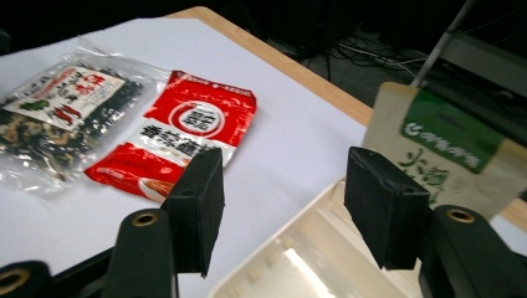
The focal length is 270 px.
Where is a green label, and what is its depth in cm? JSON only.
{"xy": [440, 127], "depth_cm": 22.9}
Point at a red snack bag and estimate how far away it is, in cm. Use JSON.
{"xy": [198, 117], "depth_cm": 40.8}
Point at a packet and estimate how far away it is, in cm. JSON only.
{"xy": [62, 111], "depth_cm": 36.6}
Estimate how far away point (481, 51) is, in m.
1.314
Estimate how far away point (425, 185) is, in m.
0.257
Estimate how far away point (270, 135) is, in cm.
41.0
